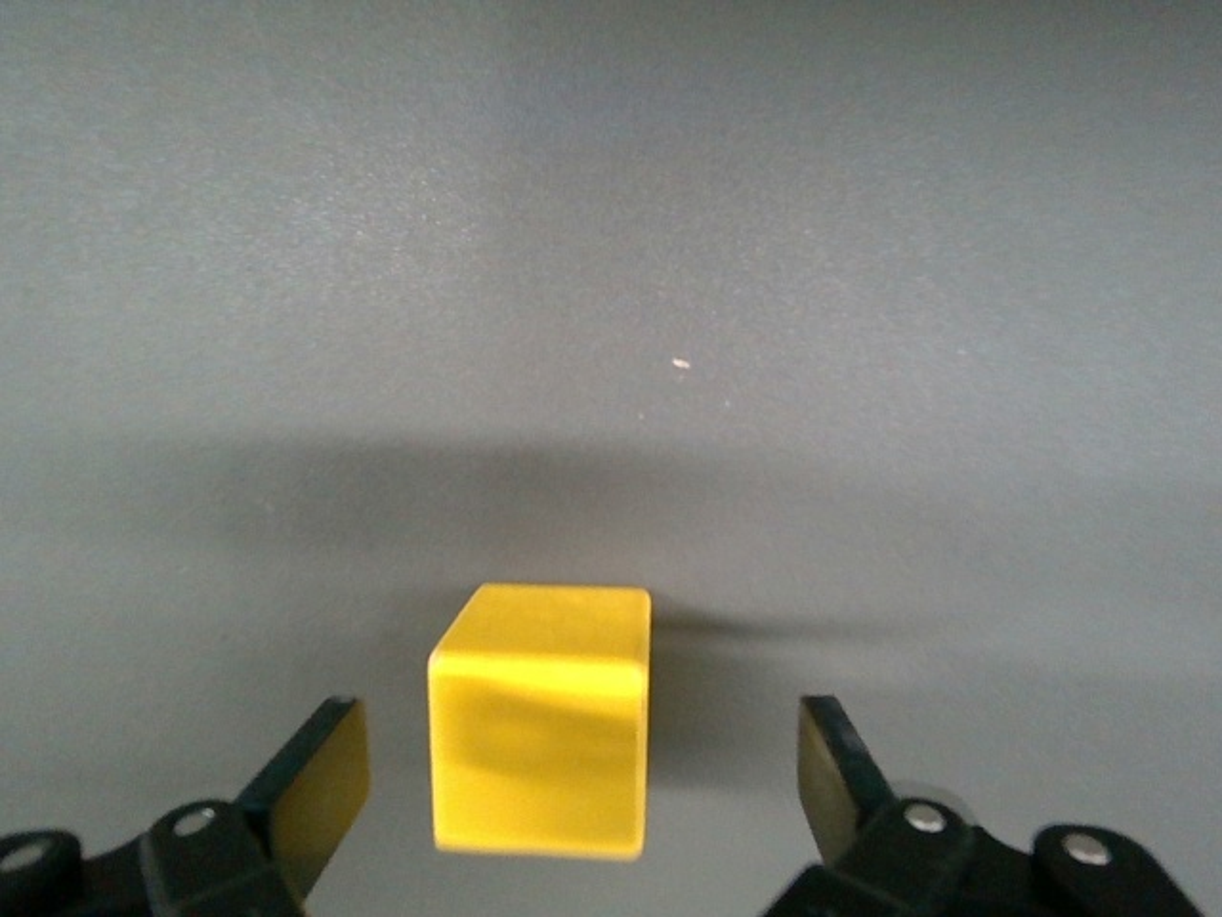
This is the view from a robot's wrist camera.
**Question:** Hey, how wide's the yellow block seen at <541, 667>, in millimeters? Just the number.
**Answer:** 46

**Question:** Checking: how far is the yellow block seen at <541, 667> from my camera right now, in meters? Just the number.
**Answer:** 0.157

